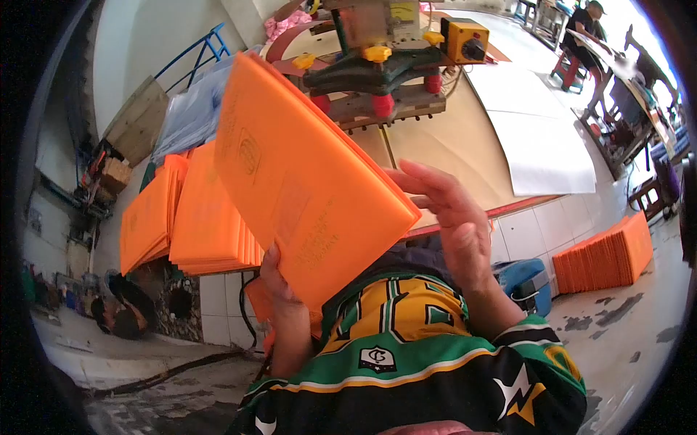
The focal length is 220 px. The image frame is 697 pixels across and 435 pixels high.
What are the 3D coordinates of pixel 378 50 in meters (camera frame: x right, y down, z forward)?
(0.031, -0.228, 0.254)

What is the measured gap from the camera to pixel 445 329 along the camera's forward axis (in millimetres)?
283

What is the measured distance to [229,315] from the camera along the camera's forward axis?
1242 mm

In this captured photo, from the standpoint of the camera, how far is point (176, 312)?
50.00 inches

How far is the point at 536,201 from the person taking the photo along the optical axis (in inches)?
14.73

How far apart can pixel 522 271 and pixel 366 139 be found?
2.163ft

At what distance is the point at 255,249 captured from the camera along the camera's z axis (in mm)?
409

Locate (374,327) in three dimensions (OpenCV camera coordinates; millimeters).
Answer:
(28, 187, 324)

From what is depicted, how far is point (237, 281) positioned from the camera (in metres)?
1.293

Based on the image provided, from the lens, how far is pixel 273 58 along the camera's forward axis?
56.1 cm

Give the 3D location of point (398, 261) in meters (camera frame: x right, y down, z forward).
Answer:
(0.097, 0.115, 0.504)

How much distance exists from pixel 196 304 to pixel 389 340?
1.752 meters

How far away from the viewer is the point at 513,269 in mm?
605

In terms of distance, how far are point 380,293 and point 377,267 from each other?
0.420 feet

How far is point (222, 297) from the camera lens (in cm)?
130.2

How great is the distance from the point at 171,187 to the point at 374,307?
0.617 metres
